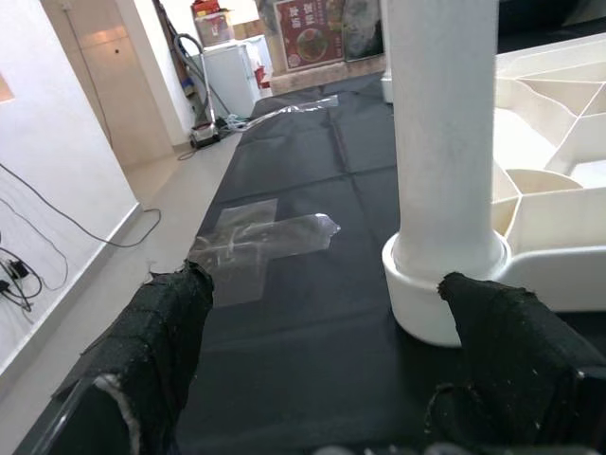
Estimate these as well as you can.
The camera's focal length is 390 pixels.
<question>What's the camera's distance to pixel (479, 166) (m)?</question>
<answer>Around 0.148 m.</answer>
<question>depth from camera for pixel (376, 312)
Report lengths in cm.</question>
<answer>That's 21.2 cm.</answer>
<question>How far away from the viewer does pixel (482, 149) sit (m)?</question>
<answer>That's 0.146 m.</answer>
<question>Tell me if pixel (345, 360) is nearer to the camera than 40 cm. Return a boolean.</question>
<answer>true</answer>
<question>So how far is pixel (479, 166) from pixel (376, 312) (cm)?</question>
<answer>Looks like 9.8 cm.</answer>
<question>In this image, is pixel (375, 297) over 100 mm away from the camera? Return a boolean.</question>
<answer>true</answer>
